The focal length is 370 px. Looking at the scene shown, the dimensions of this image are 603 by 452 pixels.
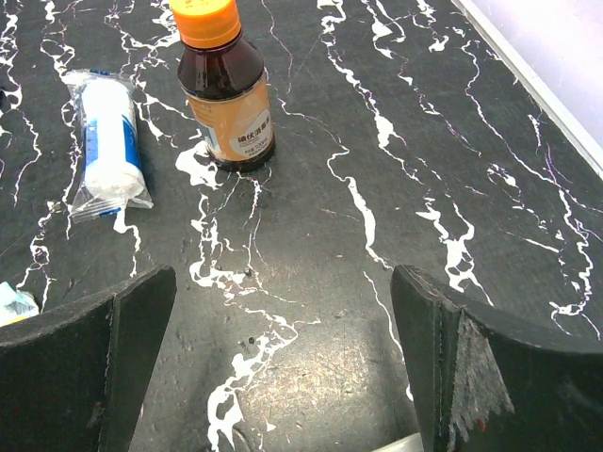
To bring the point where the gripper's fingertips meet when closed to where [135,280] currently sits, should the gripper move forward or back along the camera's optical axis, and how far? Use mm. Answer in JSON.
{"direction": "back", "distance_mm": 31}

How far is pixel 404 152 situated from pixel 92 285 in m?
0.202

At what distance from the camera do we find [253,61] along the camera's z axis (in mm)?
185

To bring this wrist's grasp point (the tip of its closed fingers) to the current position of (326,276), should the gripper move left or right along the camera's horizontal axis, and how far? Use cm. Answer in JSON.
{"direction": "right", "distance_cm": 2.1}

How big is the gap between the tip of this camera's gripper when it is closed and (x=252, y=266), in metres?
0.059

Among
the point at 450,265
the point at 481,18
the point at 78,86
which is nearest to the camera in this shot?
the point at 450,265

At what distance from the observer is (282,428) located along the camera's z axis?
16.6 centimetres

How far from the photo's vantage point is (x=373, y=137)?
0.246 meters

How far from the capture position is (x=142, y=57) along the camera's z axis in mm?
297

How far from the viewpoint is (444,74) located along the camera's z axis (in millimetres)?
272

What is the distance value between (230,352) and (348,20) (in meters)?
0.278

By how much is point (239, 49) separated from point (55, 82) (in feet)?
0.656

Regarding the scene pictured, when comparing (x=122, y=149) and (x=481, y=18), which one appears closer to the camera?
(x=122, y=149)

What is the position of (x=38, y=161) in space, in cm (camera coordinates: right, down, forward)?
(-17.9, -4.6, 24.9)

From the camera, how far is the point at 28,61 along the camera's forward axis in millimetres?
301

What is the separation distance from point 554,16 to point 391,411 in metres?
0.314

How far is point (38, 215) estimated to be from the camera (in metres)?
0.228

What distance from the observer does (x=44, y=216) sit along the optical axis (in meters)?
0.227

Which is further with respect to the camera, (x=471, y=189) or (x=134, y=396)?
(x=471, y=189)

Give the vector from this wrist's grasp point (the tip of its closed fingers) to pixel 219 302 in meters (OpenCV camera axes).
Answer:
(-0.036, 0.022, 0.046)

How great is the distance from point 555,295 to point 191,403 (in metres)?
0.190

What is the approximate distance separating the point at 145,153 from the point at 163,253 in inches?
3.13

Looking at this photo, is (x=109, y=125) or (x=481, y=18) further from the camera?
(x=481, y=18)

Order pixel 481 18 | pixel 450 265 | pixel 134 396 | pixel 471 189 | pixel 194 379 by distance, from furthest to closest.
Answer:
pixel 481 18
pixel 471 189
pixel 450 265
pixel 194 379
pixel 134 396

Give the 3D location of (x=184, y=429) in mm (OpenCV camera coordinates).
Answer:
(-54, 91, 168)

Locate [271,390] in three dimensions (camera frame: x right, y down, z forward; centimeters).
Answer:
(-1.4, 7.6, 17.4)

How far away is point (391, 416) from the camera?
0.548ft
